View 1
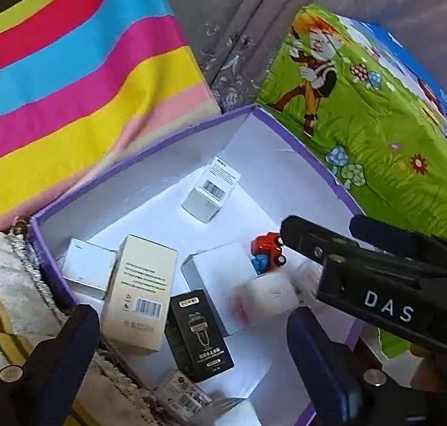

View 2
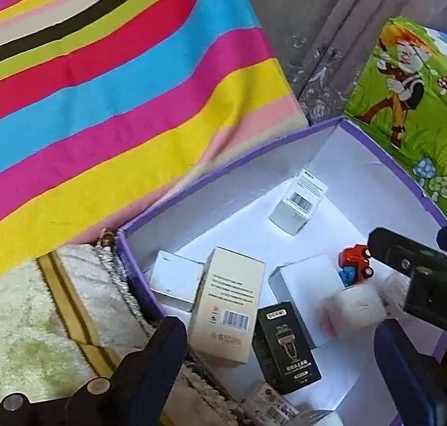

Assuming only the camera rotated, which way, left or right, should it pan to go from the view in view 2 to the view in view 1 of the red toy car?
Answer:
right
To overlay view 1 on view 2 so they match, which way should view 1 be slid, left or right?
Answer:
right
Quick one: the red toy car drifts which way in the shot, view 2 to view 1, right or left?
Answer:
left
